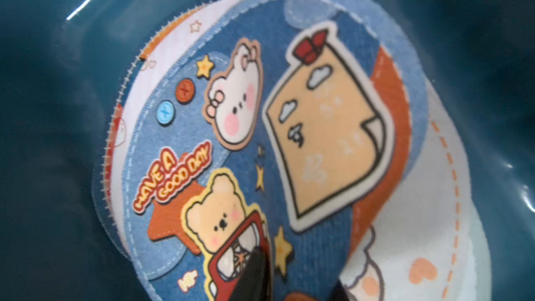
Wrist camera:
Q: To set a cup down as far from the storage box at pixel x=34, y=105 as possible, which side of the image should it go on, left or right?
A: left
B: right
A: B: right
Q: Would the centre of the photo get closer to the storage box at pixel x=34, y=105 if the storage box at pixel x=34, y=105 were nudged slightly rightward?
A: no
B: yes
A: B: yes
